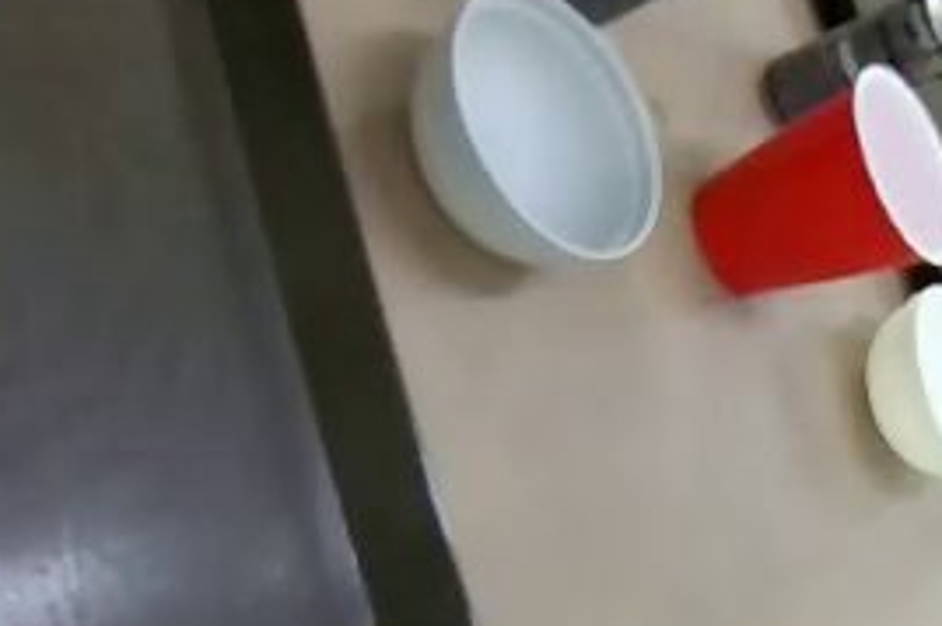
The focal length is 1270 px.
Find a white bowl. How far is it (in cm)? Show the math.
Position in the image: (534, 145)
Opposite edges: (467, 6), (593, 259)
Span in pixels = sqrt((593 - 467)^2 + (259 - 6)^2) = 283 px
Actual span ≈ 10.8 cm
Distance = focal length * actual span / span in pixels = 1270 * 10.8 / 283 = 48.5 cm
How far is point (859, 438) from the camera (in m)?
0.670
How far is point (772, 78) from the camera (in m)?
0.673
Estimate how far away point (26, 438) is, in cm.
31.1
